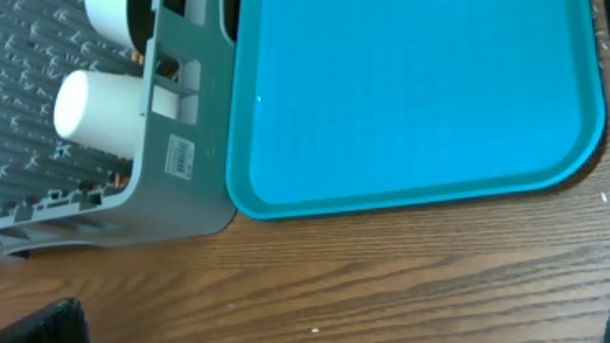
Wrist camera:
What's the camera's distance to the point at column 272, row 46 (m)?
Depth: 0.495 metres.
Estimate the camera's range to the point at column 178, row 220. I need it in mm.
That's 456 millimetres.
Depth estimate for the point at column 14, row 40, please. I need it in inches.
I'd estimate 24.6 inches.
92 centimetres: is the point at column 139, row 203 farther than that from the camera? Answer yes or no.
No
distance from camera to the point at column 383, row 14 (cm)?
43.1 centimetres.
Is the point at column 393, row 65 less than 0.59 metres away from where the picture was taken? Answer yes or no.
Yes
